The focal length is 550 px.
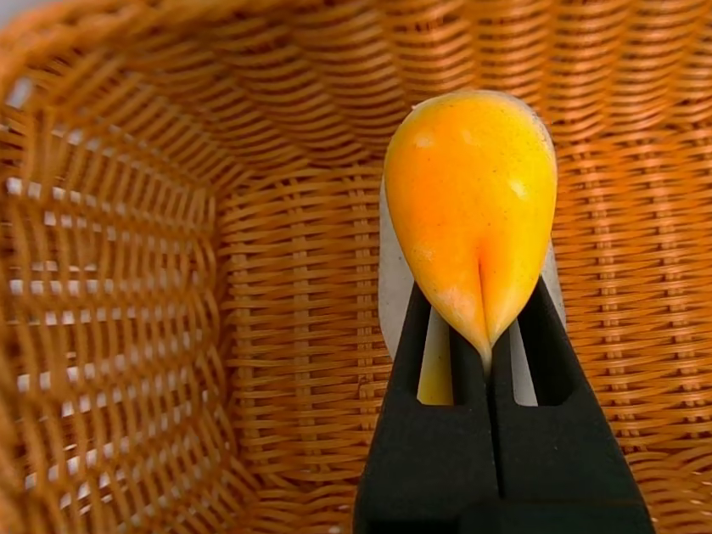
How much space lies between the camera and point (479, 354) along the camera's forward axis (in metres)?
0.093

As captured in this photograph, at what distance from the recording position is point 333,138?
0.204 m

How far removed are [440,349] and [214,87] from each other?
4.66 inches

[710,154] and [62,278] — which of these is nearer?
[62,278]

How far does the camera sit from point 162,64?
6.47 inches

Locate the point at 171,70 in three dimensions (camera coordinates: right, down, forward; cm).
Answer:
(-5.3, -5.7, 16.7)

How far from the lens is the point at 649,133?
0.203 metres

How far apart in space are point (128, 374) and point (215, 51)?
102 millimetres

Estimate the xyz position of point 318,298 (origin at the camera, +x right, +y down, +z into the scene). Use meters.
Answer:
(-0.014, 0.012, 0.218)

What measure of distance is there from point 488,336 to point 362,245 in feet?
0.417

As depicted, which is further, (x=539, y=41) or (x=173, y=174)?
(x=173, y=174)

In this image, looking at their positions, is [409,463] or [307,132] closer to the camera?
[409,463]

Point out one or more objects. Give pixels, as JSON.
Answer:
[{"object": "bun", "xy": [471, 210]}]

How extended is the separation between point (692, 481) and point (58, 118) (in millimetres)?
226

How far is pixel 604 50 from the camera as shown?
167 mm

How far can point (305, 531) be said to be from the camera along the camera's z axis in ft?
0.606

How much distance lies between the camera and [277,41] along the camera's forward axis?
159 mm

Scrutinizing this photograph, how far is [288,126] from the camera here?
196 millimetres
